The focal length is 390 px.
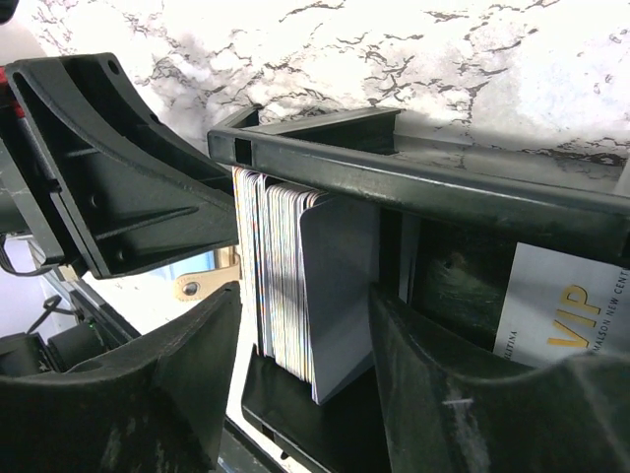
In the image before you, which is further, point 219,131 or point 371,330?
point 371,330

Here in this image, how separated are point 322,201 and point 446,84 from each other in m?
0.069

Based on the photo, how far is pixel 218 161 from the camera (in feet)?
0.378

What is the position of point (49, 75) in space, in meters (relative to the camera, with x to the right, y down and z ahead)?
(-0.110, -0.067, 0.156)

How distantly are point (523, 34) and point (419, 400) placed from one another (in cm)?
11.6

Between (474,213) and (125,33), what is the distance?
0.960ft

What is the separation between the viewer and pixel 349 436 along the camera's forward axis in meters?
0.143

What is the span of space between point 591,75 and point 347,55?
0.293 feet

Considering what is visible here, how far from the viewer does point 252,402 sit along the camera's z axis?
0.520ft

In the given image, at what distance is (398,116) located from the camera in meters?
0.157

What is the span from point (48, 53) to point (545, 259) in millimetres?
449

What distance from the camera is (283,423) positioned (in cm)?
14.9

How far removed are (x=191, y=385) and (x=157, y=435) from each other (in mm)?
19

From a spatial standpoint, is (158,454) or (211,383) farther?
(211,383)

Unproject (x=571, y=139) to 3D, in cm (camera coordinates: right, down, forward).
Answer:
(8.1, -3.2, 12.2)

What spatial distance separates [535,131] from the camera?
0.127 meters

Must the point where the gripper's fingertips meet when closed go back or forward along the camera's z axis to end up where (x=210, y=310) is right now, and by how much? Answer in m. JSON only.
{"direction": "back", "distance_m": 0.038}

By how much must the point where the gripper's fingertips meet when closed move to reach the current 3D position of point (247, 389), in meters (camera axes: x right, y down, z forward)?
(-0.024, 0.045, 0.015)

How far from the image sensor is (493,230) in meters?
0.067

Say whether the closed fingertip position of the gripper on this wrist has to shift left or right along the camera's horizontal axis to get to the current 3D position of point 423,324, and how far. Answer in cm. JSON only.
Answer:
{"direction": "right", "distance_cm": 3.2}

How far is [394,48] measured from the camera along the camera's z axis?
0.149 meters

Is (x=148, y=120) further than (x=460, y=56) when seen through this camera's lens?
Yes

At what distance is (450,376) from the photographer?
57 millimetres

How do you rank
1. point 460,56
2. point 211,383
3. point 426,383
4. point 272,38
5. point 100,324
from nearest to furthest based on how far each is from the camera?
1. point 426,383
2. point 211,383
3. point 460,56
4. point 272,38
5. point 100,324

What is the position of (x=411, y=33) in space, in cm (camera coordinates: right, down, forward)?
(3.5, -7.6, 14.3)

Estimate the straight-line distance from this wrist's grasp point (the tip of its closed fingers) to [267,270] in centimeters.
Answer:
1.6

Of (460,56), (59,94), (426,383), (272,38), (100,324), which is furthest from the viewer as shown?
(100,324)
